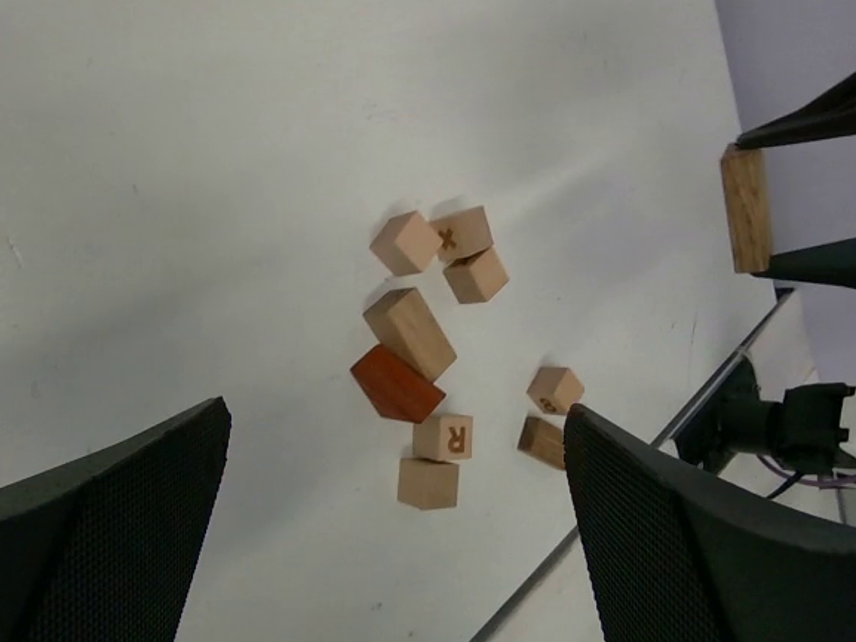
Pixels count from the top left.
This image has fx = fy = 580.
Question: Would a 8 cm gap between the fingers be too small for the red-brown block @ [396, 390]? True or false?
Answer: false

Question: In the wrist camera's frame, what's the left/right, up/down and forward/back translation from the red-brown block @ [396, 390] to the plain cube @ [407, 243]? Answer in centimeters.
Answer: right 0.7 cm, up 9.4 cm, back 0.1 cm

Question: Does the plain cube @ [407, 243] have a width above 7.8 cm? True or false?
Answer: false

